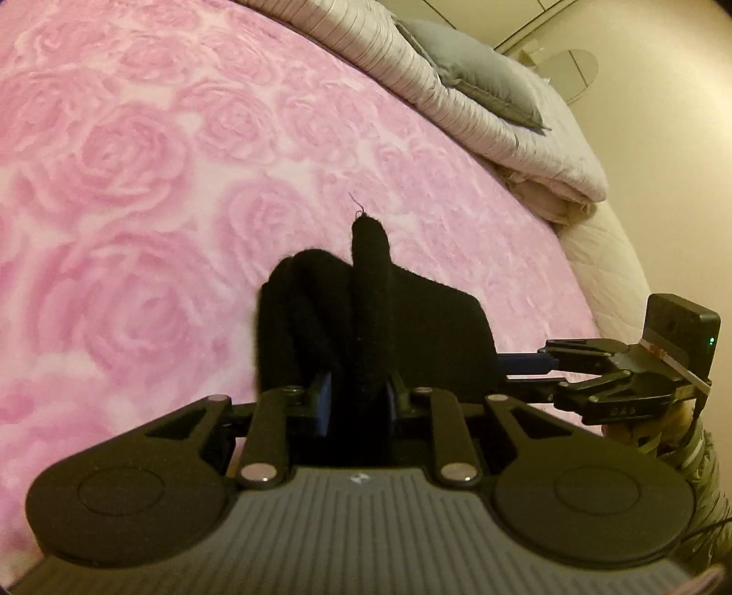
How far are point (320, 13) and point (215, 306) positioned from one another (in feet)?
1.940

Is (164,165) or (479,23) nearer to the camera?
(164,165)

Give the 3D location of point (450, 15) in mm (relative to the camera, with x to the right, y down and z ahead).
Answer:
(596, -1785, 1616)

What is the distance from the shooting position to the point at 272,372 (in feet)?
0.578

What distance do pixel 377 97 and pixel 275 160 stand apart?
385 mm

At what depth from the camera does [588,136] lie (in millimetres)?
1353

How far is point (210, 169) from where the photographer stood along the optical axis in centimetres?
23.9

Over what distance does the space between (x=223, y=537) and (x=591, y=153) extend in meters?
1.406

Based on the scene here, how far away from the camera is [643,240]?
3.504ft

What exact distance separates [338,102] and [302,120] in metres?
0.126

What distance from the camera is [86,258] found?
0.462 feet

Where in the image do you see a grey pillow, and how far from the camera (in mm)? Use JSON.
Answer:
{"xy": [476, 82], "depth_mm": 703}

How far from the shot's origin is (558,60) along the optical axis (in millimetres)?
1503

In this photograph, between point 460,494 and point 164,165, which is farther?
point 164,165

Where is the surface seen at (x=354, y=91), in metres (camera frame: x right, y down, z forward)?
(-0.007, -0.343, 0.517)

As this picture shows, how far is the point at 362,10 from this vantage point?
0.557 meters

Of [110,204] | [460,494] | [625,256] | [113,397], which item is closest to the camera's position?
[460,494]

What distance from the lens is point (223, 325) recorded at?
7.26 inches

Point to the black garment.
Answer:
(370, 293)
